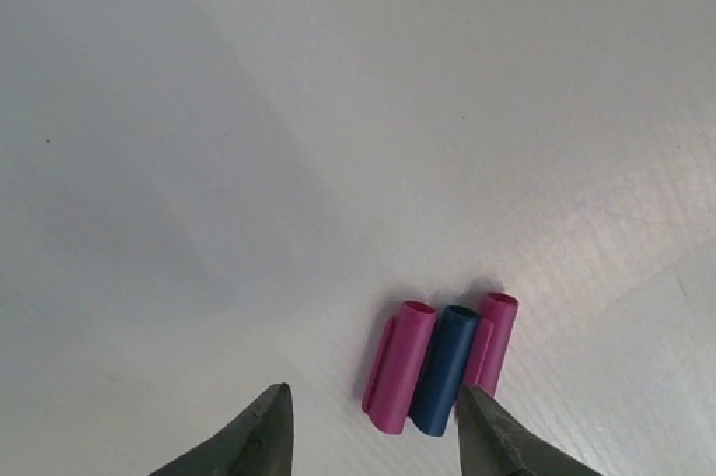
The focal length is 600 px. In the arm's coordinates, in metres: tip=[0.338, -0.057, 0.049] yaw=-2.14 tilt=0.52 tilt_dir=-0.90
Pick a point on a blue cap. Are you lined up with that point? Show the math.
Blue cap: pixel (435, 396)
Spot straight below the gripper: (354, 336)
Error right in the picture: about 0.023 m
Error up in the picture: about -0.019 m
Picture right, in the arm's axes = (cos(yaw), sin(yaw)) = (cos(-2.14), sin(-2.14)) = (-0.539, -0.842)
Picture up, in the arm's axes = (-sin(yaw), cos(yaw)) = (0.842, -0.539)
Move = error right * picture right + error up * picture up = 0.023 * (-0.539, -0.842) + (-0.019) * (0.842, -0.539) = (-0.028, -0.009) m
New position = tip + move = (0.338, -0.057) + (-0.028, -0.009) = (0.310, -0.066) m
Distance to move = sqrt((-0.028)^2 + (-0.009)^2) = 0.029 m
Lined up (within 0.02 m)? 0.029 >= 0.02, so no
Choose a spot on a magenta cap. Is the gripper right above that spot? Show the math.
Magenta cap: pixel (411, 326)
Spot straight below the gripper: (354, 336)
Error right in the picture: about 0.016 m
Error up in the picture: about 0.005 m
Picture right, in the arm's axes = (cos(yaw), sin(yaw)) = (cos(-2.14), sin(-2.14)) = (-0.539, -0.842)
Picture up, in the arm's axes = (-sin(yaw), cos(yaw)) = (0.842, -0.539)
Move = error right * picture right + error up * picture up = 0.016 * (-0.539, -0.842) + 0.005 * (0.842, -0.539) = (-0.004, -0.016) m
New position = tip + move = (0.338, -0.057) + (-0.004, -0.016) = (0.334, -0.073) m
Distance to move = sqrt((-0.004)^2 + (-0.016)^2) = 0.016 m
Lined up (within 0.02 m)? 0.016 < 0.02, so yes
